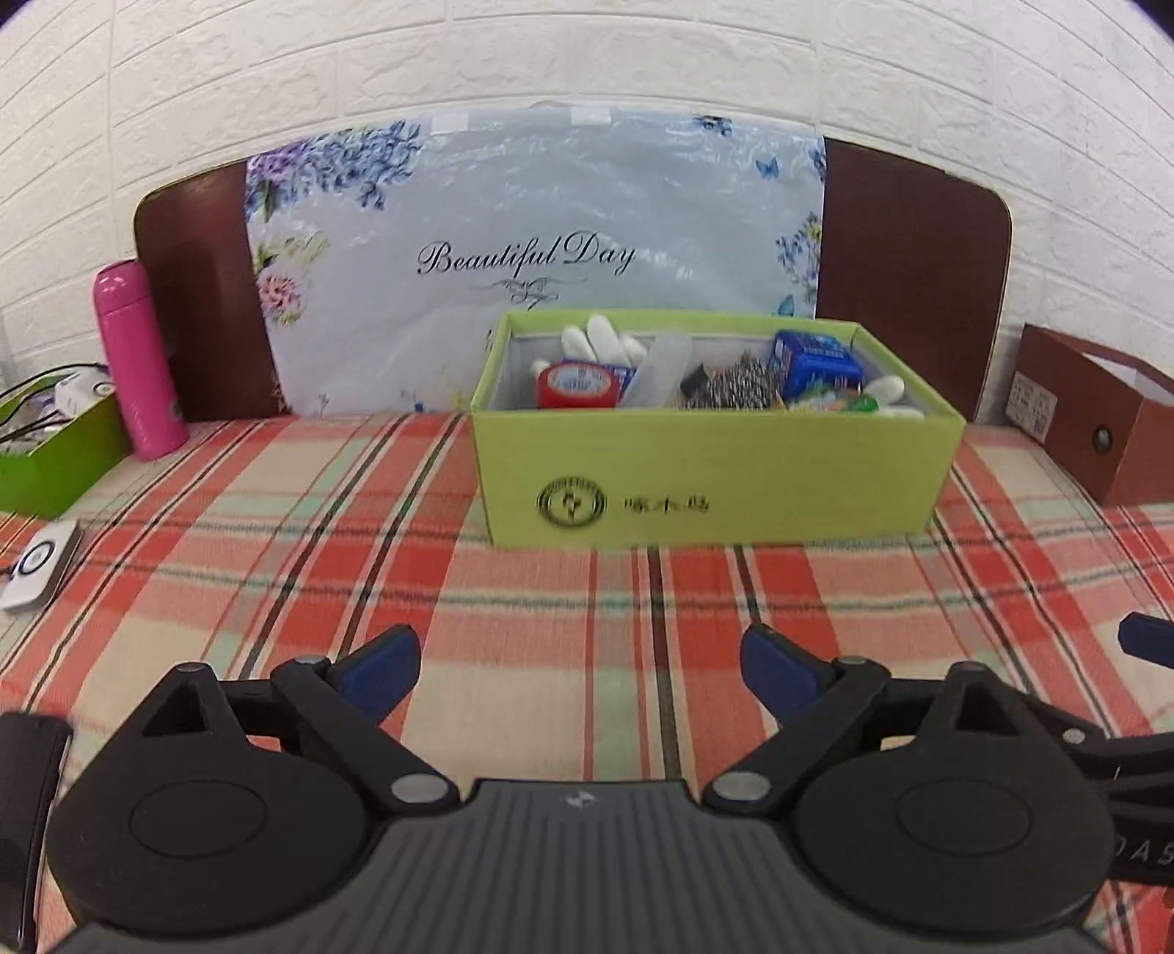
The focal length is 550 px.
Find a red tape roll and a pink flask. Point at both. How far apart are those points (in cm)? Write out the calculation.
Red tape roll: pixel (577, 386), depth ≈ 30.6 cm
Pink flask: pixel (136, 360), depth ≈ 37.7 cm
Difference across the image ≈ 42.2 cm
Depth difference = 37.7 - 30.6 = 7.1 cm
Straight-line distance = √(difference across the image² + depth difference²) = √(42.2² + 7.1²) = 42.8 cm
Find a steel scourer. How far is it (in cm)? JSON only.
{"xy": [734, 382], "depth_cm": 27.9}
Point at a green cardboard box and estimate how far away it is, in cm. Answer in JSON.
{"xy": [720, 470], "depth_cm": 27.6}
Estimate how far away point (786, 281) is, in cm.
40.1
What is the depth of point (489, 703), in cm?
22.6
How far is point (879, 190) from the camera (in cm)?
35.1
